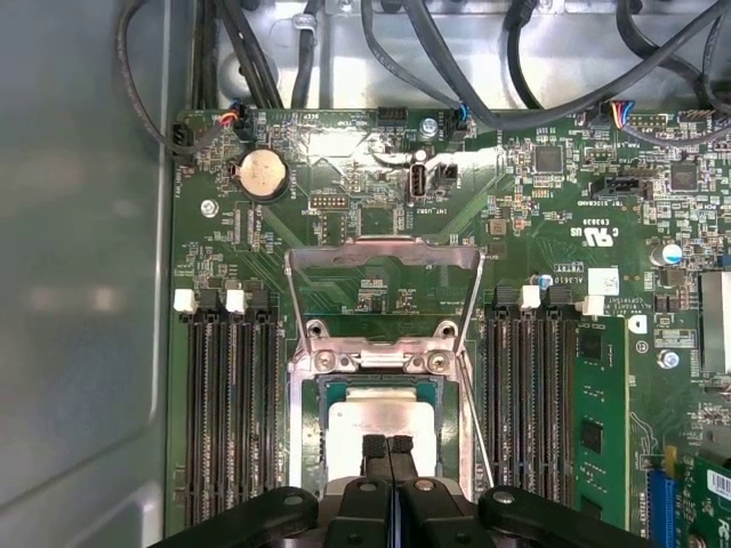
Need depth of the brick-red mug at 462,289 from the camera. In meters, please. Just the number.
No brick-red mug in view.
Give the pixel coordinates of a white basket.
Not in frame.
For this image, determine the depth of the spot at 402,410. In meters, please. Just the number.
0.177
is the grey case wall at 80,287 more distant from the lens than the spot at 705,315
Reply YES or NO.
NO.
